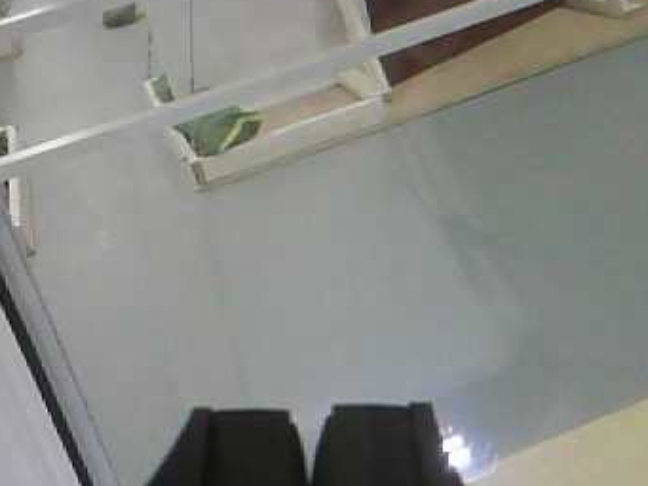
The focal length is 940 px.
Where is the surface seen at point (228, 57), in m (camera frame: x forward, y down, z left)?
(0.506, -0.100, 0.051)

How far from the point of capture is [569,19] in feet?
1.819

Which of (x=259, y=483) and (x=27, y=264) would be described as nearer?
(x=259, y=483)

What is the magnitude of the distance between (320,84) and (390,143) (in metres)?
0.057

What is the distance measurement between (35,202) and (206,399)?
16.7cm

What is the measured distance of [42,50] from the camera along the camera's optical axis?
1.558ft

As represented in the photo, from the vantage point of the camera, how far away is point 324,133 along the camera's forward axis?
21.13 inches

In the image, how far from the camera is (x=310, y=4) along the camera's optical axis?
508 millimetres

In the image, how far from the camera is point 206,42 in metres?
0.500

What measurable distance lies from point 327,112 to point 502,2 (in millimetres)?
118

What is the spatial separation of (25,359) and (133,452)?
98 mm

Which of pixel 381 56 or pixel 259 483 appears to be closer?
pixel 259 483

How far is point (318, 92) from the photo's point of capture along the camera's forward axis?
1.728ft

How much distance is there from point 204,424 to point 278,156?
1.417 feet

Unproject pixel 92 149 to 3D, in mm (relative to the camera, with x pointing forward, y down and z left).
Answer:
(503, -50, 124)

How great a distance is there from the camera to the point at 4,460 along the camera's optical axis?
0.532m

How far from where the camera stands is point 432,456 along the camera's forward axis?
0.102 meters

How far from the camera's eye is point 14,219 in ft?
1.630

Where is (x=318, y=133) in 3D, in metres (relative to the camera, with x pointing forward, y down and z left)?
(0.536, -0.062, 0.003)

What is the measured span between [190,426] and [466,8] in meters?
0.459
